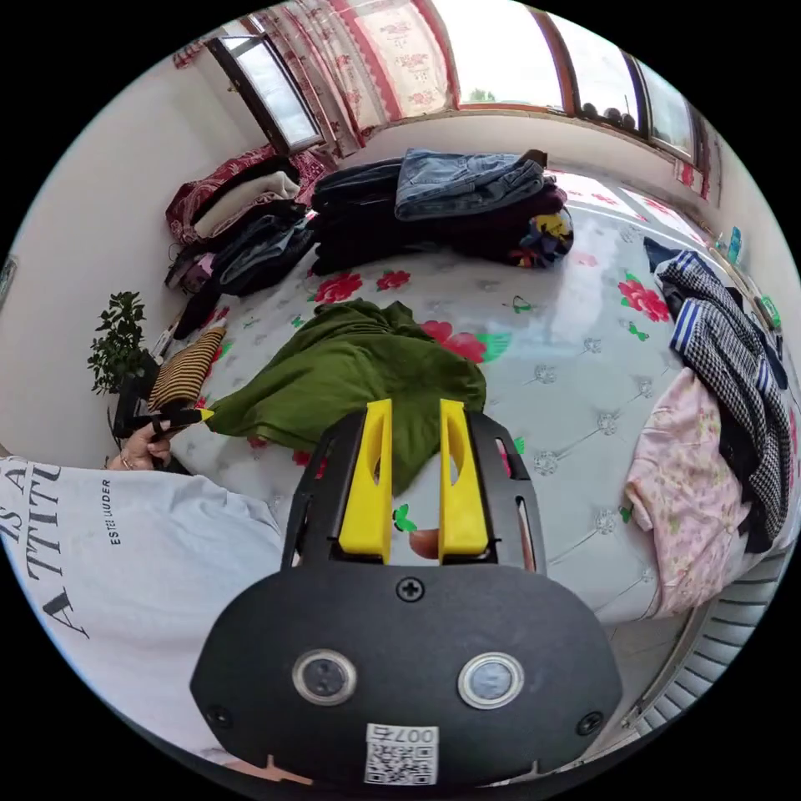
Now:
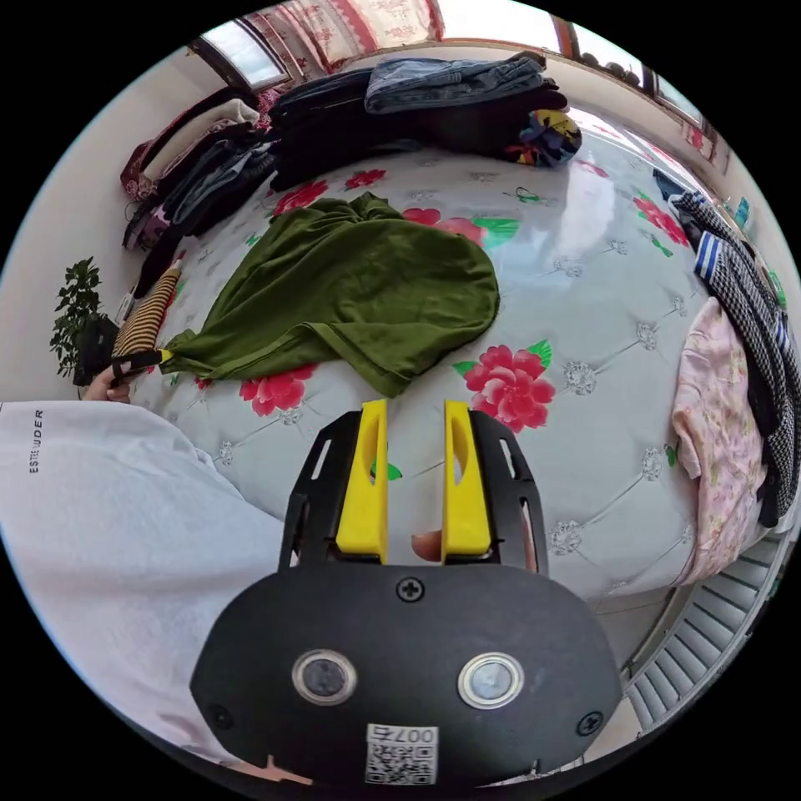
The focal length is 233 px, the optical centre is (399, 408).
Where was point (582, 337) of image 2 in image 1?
[550, 432]
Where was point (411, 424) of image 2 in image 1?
[425, 495]
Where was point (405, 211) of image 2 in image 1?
[425, 323]
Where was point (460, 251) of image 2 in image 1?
[464, 370]
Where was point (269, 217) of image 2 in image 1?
[312, 303]
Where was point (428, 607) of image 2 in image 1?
on the gripper
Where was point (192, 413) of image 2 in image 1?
[242, 468]
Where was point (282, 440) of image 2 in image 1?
hidden
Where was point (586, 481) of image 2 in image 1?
[547, 536]
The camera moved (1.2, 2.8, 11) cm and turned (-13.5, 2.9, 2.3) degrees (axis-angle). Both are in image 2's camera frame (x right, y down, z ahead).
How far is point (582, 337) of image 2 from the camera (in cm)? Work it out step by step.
In image 1: (550, 432)
Lens distortion: too large to triangulate
Depth: about 18.6 cm
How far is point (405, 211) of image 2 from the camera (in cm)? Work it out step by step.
In image 1: (425, 323)
Lens distortion: too large to triangulate
Depth: about 27.2 cm
